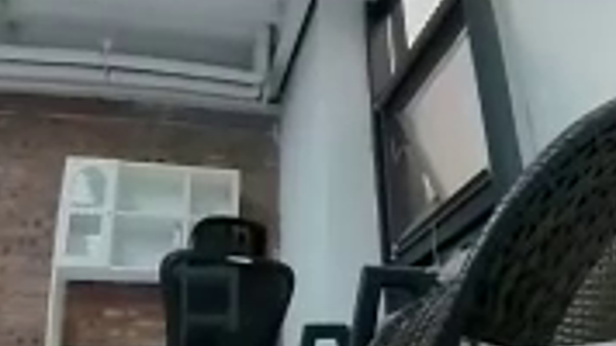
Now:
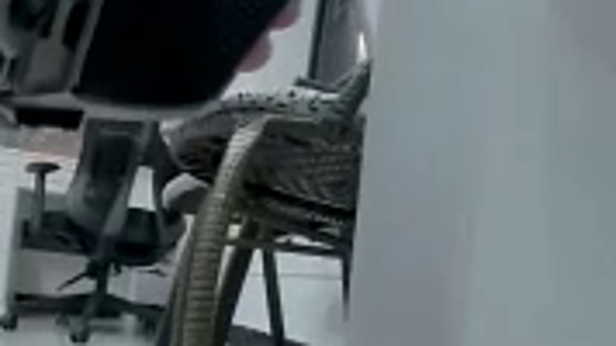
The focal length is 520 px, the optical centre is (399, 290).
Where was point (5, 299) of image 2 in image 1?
out of view
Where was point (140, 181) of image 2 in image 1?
out of view
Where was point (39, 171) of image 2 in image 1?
out of view
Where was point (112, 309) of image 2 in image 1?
out of view
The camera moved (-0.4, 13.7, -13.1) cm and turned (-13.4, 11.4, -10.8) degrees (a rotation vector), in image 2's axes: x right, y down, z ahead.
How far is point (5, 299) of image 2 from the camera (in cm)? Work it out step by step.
Match in image 1: out of view, so can't triangulate
Estimated depth ≈ 195.1 cm
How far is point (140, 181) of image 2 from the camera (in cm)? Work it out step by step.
Match in image 1: out of view, so can't triangulate
Estimated depth ≈ 175.6 cm
